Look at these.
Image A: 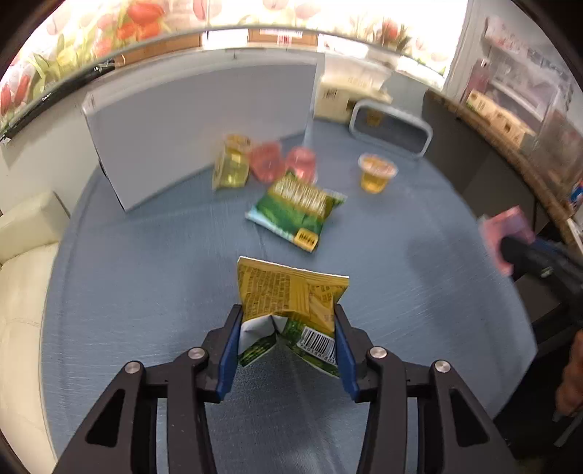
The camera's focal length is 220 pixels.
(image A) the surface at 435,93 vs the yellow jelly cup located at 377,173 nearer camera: the yellow jelly cup located at 377,173
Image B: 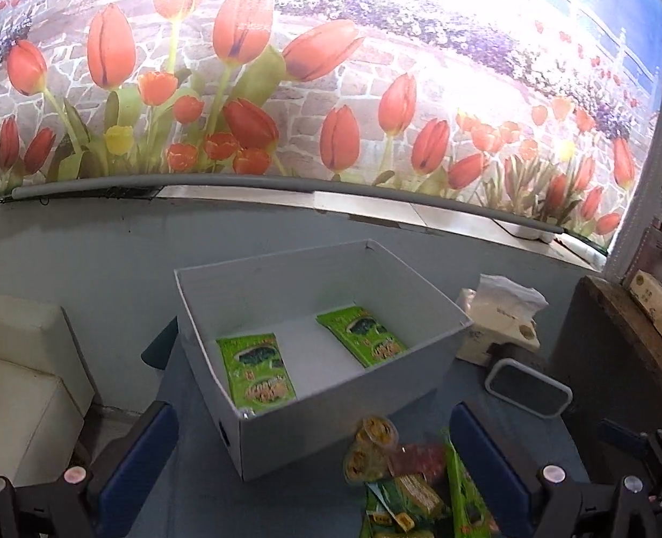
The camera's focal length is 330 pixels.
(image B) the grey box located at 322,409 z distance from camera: 25.7cm
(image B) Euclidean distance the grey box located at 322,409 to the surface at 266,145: 36.2cm
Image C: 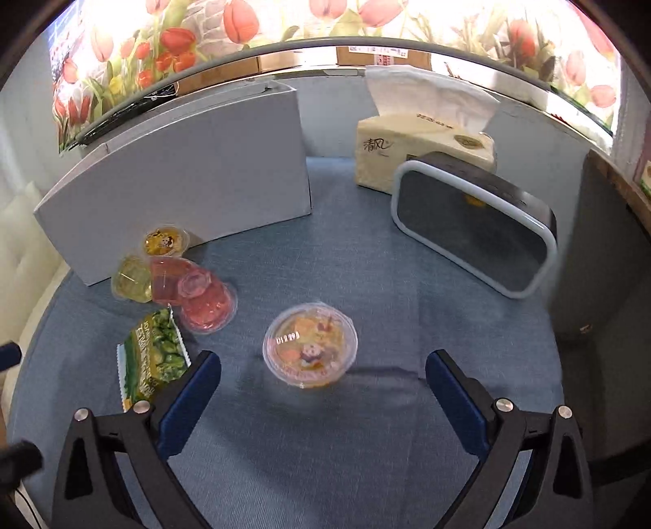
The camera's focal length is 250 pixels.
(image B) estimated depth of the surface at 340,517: 24.8cm
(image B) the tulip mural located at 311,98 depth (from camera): 41.9cm
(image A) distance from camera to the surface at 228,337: 8.9cm
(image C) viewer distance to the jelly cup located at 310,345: 11.5cm
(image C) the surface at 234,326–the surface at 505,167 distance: 48.6cm
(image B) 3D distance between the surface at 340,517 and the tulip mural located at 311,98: 50.5cm
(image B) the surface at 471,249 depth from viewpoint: 59.2cm
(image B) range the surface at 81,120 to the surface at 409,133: 50.3cm
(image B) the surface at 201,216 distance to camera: 52.1cm
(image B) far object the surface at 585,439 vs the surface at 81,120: the surface at 585,439
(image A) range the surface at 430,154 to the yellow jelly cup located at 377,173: 76.1cm
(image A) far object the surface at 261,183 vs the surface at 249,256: the surface at 261,183
